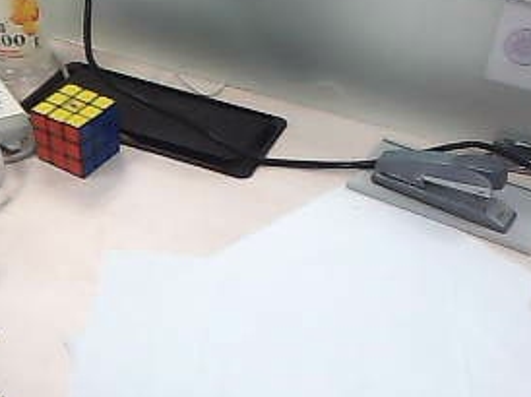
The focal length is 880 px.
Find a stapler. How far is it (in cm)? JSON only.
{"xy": [462, 184], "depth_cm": 80.2}
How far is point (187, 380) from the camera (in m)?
0.661
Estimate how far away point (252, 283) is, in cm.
74.1
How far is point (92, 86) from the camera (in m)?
0.952
